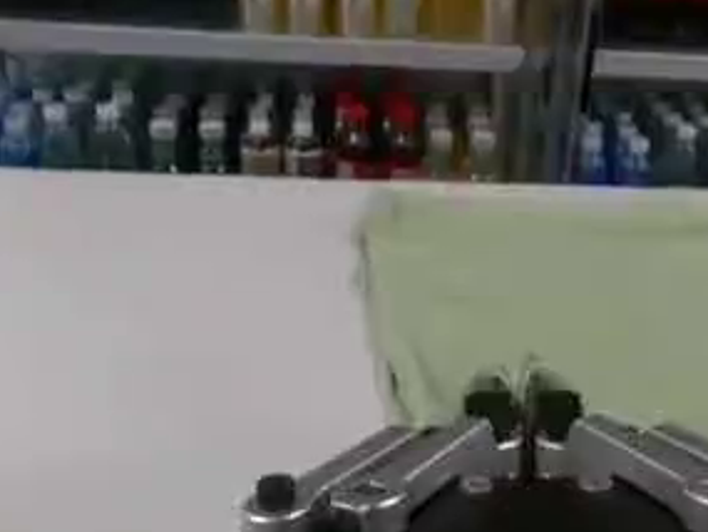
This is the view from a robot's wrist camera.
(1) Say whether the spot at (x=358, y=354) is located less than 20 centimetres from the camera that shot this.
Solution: No
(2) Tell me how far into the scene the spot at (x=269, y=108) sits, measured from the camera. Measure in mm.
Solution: 1380
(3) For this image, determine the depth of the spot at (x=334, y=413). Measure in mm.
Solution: 364
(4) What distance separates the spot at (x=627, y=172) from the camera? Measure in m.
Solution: 1.327
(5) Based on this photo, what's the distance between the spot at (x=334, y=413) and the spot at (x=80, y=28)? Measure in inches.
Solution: 39.4
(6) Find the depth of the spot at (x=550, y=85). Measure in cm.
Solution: 116.9
